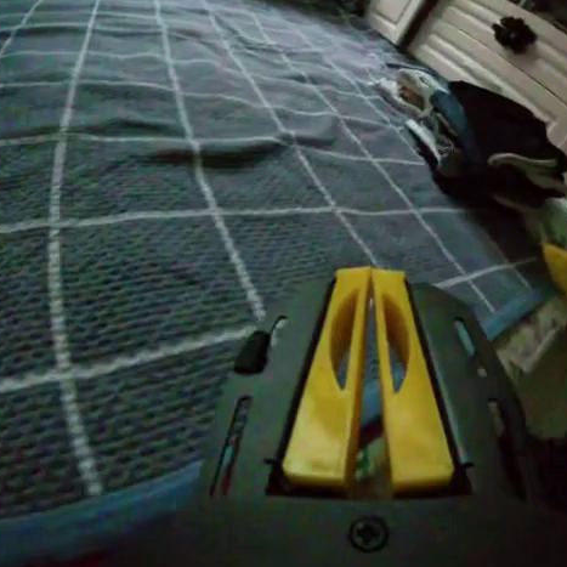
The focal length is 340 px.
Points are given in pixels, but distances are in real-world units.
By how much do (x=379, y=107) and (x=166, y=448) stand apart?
135.4 centimetres

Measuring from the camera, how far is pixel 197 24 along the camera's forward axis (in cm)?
117.7

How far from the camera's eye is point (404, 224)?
2.553 ft

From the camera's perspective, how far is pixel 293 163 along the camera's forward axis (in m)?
0.77

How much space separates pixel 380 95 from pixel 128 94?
1078mm

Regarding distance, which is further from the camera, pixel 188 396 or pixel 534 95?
pixel 534 95

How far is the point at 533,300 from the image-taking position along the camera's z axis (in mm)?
779

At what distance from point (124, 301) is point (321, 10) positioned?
2.71 metres

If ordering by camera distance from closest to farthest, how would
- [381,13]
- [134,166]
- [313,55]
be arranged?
[134,166] < [313,55] < [381,13]

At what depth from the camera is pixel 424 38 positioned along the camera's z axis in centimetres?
185.1

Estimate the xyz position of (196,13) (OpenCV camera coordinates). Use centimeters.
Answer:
(-47.5, -118.2, 127.2)

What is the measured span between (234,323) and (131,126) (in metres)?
0.49

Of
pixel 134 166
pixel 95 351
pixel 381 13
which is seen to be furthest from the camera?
pixel 381 13

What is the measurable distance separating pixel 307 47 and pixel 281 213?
127.7cm

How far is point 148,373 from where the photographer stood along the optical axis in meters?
0.39

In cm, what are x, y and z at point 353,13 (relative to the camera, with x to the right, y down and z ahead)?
(42.6, -216.1, 220.8)

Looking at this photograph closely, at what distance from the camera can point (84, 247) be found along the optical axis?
45.8 cm

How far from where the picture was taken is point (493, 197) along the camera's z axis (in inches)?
37.68

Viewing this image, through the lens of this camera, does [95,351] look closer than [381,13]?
Yes

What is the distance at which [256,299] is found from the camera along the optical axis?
504mm

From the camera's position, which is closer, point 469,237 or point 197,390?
point 197,390

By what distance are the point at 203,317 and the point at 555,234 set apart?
1.16 meters

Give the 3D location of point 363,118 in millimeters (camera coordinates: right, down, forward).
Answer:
(260, -587, 1107)
